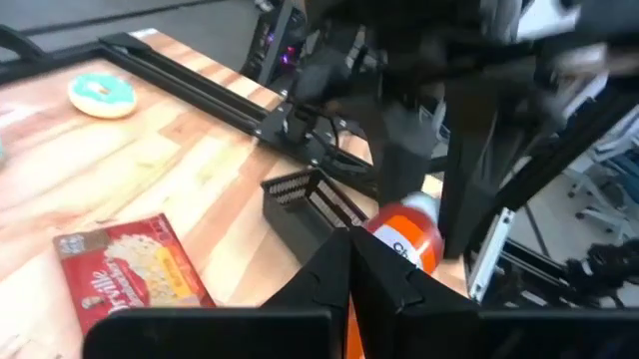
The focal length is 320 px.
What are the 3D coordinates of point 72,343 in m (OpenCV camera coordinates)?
(-0.206, 0.133, 0.265)

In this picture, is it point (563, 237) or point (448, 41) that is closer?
point (448, 41)

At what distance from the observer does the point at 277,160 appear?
0.563m

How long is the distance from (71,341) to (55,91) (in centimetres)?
37.4

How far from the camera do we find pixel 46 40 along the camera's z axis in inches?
79.27

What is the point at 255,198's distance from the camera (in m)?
0.473

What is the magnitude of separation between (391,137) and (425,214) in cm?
4.7

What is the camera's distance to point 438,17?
0.445 ft

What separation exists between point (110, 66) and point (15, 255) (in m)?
0.390

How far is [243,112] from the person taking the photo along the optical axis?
60.4 centimetres

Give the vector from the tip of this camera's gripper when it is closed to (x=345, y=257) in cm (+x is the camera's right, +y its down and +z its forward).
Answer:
(-0.4, -0.1, -3.0)

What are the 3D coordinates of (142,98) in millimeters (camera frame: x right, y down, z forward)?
(-299, -141, 534)

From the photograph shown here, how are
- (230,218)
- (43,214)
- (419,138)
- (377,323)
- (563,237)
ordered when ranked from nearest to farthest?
(377,323) < (419,138) < (43,214) < (230,218) < (563,237)

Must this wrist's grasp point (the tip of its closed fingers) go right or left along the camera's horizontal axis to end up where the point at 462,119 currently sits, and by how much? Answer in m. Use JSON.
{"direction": "right", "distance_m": 0.048}

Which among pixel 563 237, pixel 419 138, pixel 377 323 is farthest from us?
pixel 563 237

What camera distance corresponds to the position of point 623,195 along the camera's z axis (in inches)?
138.98

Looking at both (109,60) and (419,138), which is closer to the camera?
(419,138)

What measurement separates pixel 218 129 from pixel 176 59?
0.226 metres

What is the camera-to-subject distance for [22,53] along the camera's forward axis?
0.457 metres

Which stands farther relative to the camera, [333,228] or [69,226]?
[333,228]

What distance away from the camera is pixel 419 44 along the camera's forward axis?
13.9 cm

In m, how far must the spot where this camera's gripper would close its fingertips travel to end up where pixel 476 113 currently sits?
0.072

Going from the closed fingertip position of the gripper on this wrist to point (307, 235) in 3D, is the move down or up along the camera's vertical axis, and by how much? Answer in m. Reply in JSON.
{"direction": "down", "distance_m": 0.047}

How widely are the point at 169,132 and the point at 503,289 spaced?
65.4cm

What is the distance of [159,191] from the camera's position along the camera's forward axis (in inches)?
16.22

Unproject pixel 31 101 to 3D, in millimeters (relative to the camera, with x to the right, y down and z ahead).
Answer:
(-392, -110, 433)

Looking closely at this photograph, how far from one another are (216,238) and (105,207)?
127 mm
